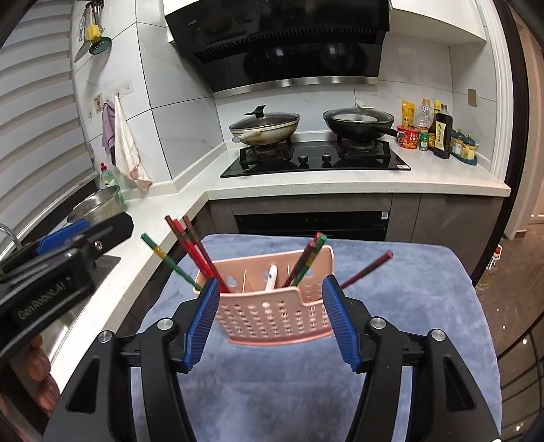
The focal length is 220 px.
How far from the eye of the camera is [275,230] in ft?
2.805

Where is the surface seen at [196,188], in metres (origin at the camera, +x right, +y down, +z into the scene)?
(-0.300, -0.132, 0.827)

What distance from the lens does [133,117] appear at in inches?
25.83

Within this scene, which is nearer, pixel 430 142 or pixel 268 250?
pixel 268 250

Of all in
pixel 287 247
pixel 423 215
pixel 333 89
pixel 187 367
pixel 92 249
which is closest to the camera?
pixel 187 367

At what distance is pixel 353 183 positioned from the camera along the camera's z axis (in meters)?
0.677

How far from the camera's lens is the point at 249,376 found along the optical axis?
27.4 cm

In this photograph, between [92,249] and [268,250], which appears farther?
[268,250]

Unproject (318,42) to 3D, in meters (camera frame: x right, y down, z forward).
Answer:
(0.214, -0.814, 0.727)

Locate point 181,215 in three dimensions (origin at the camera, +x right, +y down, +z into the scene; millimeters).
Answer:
(-289, -19, 652)

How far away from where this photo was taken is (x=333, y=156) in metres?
0.876

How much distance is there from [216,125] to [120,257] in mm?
944

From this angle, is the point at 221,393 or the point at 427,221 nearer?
the point at 221,393

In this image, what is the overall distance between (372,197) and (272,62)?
2.578 feet

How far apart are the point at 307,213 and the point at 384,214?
290 mm

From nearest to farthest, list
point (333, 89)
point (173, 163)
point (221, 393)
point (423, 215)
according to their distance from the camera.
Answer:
point (221, 393), point (423, 215), point (173, 163), point (333, 89)

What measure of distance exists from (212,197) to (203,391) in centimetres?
65.9

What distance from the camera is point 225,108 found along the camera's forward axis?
3.781 feet

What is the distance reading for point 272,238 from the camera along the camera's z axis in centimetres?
57.2

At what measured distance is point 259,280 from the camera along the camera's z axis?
324 millimetres

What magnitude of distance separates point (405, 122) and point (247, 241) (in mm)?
1085

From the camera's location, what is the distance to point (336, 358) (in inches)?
10.90

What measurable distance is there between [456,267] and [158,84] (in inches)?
43.86
